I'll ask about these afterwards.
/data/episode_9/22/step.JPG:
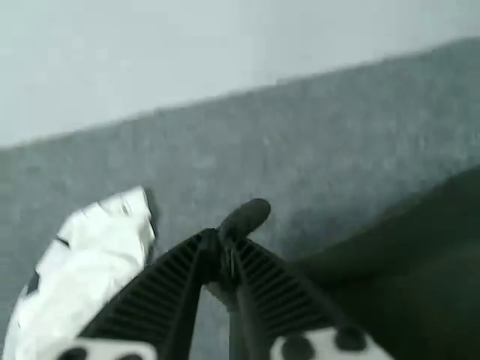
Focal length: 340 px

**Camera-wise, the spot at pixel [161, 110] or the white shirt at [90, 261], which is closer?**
The white shirt at [90, 261].

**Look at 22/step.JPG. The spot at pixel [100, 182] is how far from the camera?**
Roughly 43.0 centimeters.

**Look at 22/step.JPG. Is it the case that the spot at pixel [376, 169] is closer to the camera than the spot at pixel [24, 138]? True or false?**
True.

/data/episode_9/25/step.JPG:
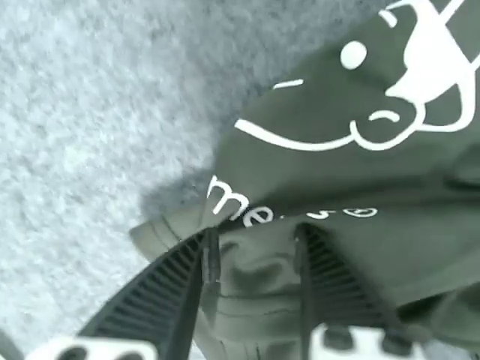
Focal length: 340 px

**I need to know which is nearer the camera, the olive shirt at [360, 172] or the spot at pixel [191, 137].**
The olive shirt at [360, 172].

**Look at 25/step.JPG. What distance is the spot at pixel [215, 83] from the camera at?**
Roughly 15.5 centimeters.

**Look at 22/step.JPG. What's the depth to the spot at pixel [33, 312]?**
Roughly 31.8 centimeters.

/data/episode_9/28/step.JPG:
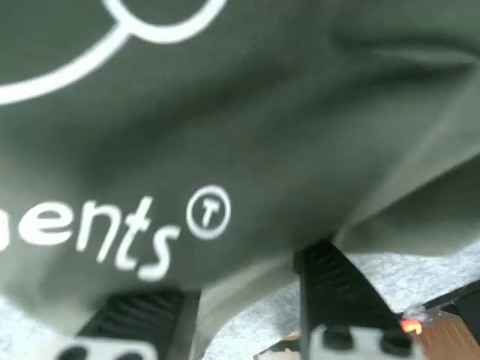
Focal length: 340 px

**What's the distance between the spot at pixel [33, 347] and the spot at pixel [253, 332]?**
Roughly 12.9 centimeters.

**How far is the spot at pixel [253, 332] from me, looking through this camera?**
Roughly 21.8 centimeters.

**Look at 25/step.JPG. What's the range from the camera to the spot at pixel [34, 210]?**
Roughly 17.6 centimeters.

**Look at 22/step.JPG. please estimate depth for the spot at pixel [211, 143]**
Roughly 43.5 centimeters.

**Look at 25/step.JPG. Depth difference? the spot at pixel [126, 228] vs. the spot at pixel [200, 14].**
Roughly 3.3 centimeters.

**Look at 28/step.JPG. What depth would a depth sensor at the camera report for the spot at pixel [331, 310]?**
Roughly 8.6 centimeters.

